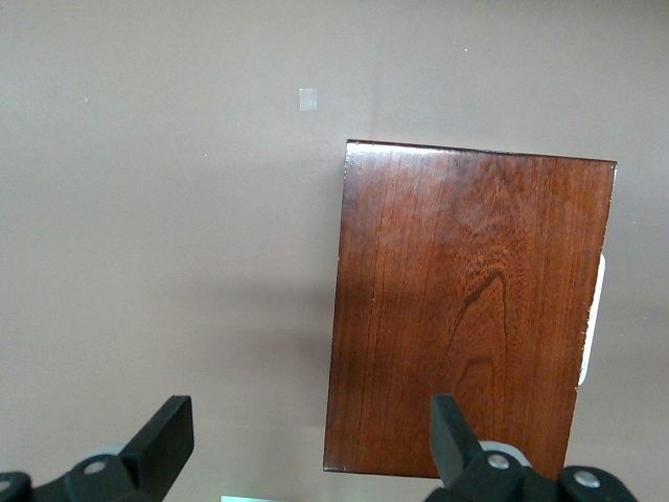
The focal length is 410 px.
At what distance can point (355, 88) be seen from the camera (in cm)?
56.5

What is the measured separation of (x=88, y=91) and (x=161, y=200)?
0.179 metres

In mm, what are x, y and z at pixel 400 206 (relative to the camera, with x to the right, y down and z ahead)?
(59, -46, 383)

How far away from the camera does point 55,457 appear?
2.136ft

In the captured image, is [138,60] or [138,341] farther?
[138,341]

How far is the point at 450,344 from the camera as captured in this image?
1.326 feet

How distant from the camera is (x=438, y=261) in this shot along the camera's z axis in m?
0.391

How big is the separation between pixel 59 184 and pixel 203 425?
1.391 ft

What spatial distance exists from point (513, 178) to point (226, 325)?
17.66 inches

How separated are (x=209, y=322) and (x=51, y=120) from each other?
1.199 ft

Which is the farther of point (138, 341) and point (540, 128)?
point (138, 341)

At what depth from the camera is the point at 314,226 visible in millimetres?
595

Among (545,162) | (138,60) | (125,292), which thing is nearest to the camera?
(545,162)

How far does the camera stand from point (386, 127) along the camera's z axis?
574mm

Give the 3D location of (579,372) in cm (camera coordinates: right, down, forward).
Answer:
(24.6, 11.9, 40.9)

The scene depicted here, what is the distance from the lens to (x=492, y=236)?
0.387m

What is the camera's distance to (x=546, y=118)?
22.46 inches
